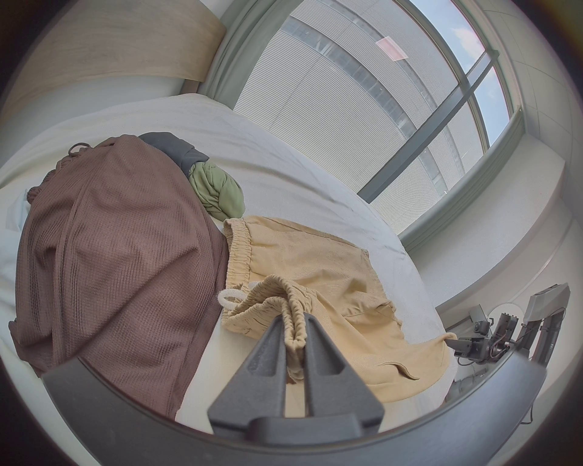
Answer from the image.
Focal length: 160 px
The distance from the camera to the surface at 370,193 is 1343 mm.
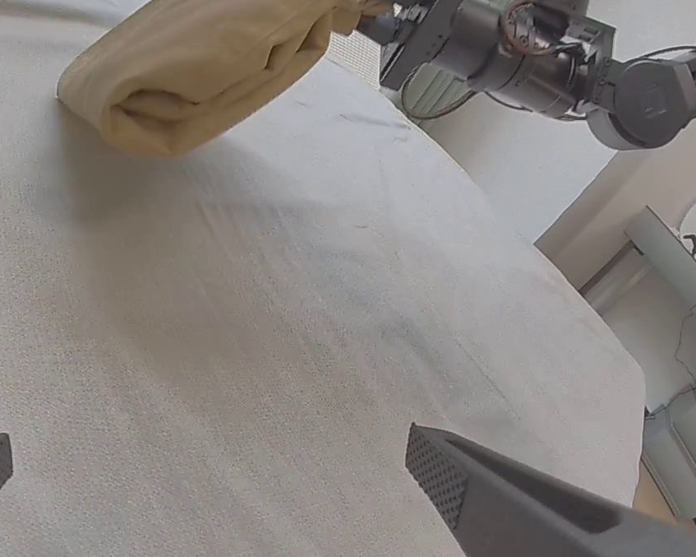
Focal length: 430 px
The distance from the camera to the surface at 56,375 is 163 mm.
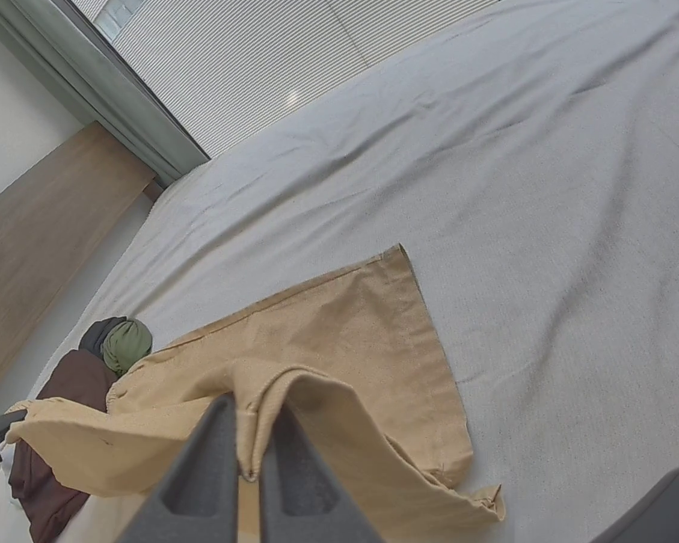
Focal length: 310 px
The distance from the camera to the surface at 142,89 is 981 mm.
